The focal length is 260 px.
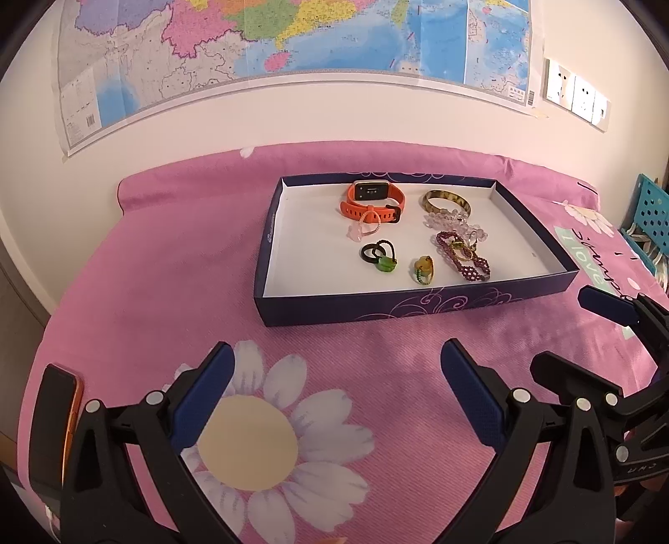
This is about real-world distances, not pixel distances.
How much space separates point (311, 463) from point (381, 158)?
370 millimetres

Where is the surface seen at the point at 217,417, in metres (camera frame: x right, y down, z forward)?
(-0.073, 0.090, 0.125)

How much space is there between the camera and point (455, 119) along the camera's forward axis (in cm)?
32.6

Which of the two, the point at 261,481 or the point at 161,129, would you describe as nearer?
the point at 261,481

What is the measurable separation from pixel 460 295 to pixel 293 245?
0.152 metres

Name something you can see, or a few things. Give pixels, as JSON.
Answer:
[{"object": "orange watch", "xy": [372, 201]}]

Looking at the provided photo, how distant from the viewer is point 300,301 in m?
0.159

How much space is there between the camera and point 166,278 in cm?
21.0

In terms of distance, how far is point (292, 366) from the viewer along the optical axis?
0.155 m

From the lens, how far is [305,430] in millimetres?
124

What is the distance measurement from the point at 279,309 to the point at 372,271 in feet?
0.290

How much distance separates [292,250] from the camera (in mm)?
234

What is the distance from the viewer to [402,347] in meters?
0.163

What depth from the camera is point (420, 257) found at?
211 mm

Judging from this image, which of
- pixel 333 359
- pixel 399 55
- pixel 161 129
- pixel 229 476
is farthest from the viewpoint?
pixel 161 129

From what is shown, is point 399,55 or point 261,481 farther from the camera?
point 399,55

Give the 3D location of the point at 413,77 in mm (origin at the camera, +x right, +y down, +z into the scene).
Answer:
(111, -279, 284)

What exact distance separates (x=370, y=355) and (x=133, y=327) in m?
0.199
